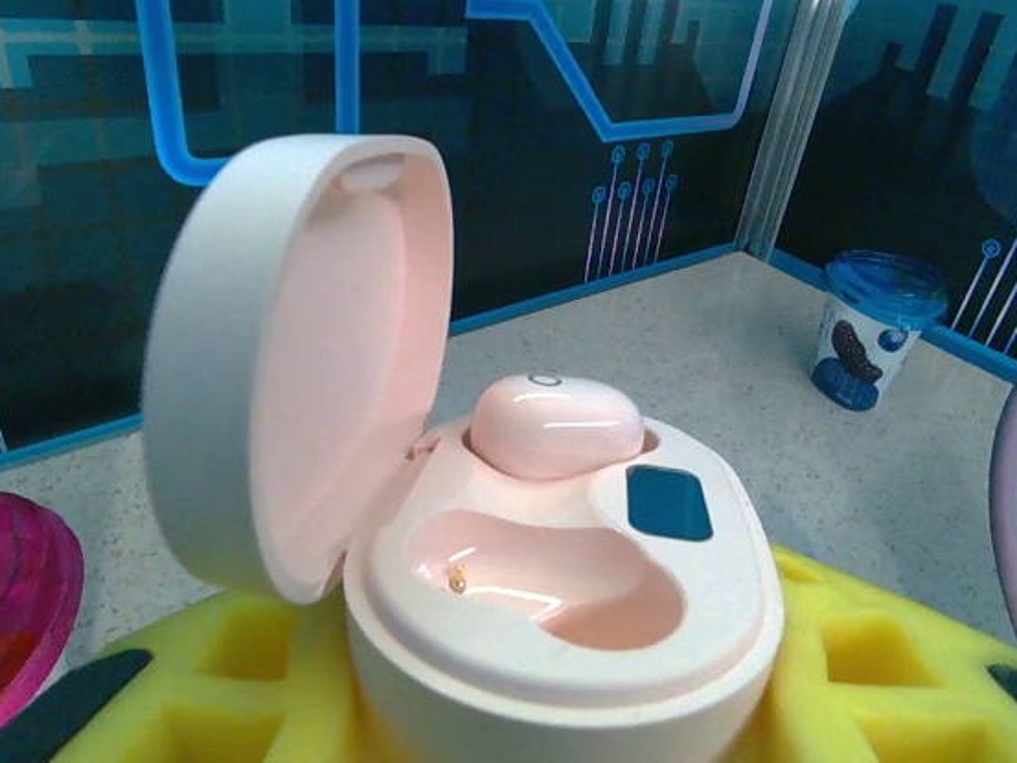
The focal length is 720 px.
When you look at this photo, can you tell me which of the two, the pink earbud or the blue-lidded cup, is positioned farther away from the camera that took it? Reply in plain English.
That's the blue-lidded cup.
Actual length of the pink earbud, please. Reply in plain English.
I'd say 0.8 inches.
